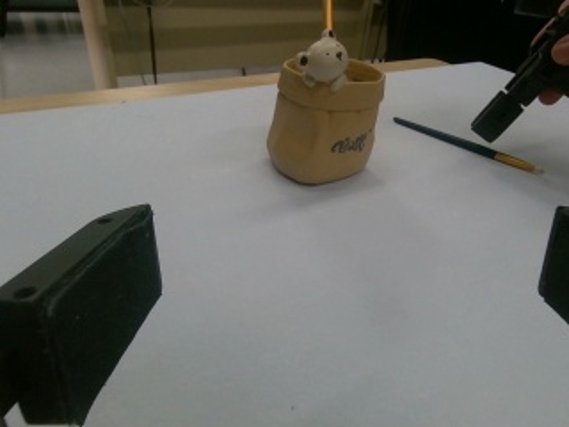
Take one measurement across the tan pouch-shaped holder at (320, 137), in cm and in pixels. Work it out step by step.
Actual size ≈ 7.5 cm
Opposite edges: (274, 111), (374, 130)
Apparent size = √((374 − 274)² + (130 − 111)²) = 102 px
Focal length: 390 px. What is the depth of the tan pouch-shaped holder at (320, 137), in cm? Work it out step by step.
Depth = focal length × actual size ÷ apparent size = 390 × 7.5 ÷ 102 = 28.7 cm
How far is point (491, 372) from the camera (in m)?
0.178
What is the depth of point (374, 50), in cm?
195.2
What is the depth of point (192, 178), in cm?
28.3
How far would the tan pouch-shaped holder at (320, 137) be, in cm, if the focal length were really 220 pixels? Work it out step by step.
Depth = focal length × actual size ÷ apparent size = 220 × 7.5 ÷ 102 = 16.2 cm
